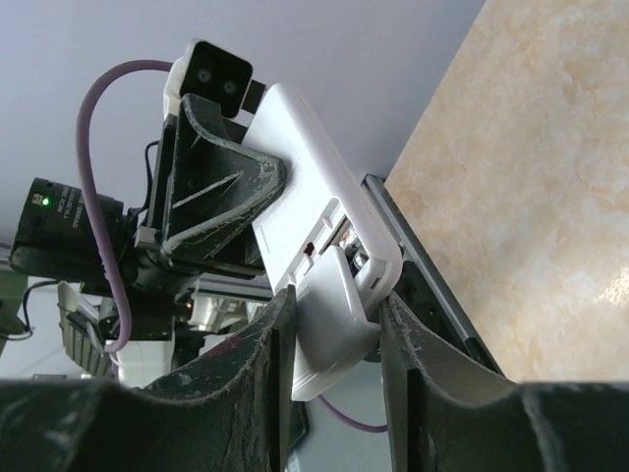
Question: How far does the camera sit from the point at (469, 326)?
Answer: About 47.1 cm.

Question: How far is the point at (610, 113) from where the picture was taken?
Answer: Roughly 35.7 cm from the viewpoint.

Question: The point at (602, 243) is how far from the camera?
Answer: I'd estimate 34.6 cm.

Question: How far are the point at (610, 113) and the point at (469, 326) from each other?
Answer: About 25.8 cm apart.

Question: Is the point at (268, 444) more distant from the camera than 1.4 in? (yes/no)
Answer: Yes

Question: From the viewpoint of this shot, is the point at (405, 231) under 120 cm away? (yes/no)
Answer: Yes

